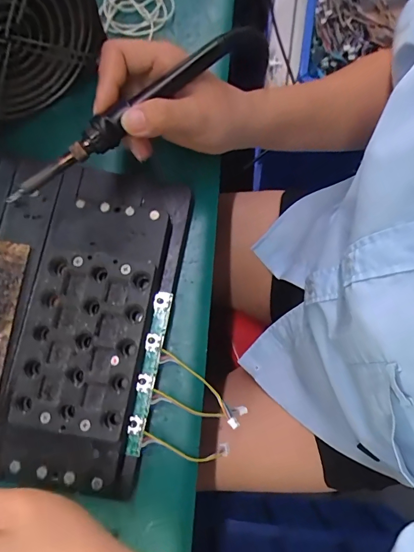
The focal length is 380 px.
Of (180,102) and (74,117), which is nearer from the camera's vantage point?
(180,102)

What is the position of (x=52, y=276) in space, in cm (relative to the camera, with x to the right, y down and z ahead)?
(-11.3, 0.1, 28.7)

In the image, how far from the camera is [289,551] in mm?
643

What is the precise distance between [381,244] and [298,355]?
0.680 ft

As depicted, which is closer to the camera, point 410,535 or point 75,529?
point 75,529

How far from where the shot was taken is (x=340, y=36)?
0.597 m

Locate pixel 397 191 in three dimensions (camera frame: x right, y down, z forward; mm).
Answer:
(124, -55, 247)

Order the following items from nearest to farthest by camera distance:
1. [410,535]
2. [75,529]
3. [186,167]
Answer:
[75,529] < [410,535] < [186,167]

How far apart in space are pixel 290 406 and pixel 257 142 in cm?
29.4

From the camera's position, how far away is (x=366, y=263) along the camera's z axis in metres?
0.267

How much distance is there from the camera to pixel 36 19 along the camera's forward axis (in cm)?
27.1

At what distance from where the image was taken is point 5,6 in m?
0.258

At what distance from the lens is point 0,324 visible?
0.287m

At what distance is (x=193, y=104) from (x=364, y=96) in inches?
6.91

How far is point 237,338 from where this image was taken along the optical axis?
56.8cm

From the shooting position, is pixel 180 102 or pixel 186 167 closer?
pixel 180 102

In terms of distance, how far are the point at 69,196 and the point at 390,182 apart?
23.4 cm

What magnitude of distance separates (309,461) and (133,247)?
1.156 ft

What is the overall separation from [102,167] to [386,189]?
0.213 metres

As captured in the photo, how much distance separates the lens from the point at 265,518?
693mm

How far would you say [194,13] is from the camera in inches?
14.54

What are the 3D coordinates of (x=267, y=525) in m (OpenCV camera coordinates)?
(0.113, 0.470, 0.685)

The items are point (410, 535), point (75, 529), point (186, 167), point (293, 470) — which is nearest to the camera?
point (75, 529)
